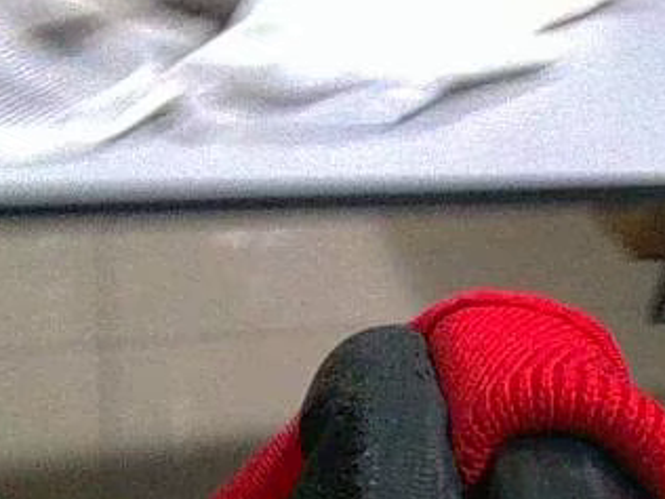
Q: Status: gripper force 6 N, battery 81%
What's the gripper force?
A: The gripper force is 6 N.
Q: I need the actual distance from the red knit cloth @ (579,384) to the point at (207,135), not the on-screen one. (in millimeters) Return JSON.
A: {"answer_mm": 335}
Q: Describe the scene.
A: A crumpled white cloth lies on a pale, flat surface with a dark line along its near edge. Below it is a beige, tiled-looking floor. In the foreground is a red knit, glove-like covering with black coated tips.
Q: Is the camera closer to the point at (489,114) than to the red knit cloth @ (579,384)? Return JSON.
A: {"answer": false}
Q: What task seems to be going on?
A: It looks like a white cloth on a table is about to be handled, perhaps straightened or folded.
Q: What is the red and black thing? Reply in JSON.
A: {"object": "red knit glove-like covering with black coated tips"}
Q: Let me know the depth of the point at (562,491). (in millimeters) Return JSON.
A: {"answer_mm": 62}
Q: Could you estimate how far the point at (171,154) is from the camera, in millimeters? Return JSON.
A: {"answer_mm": 371}
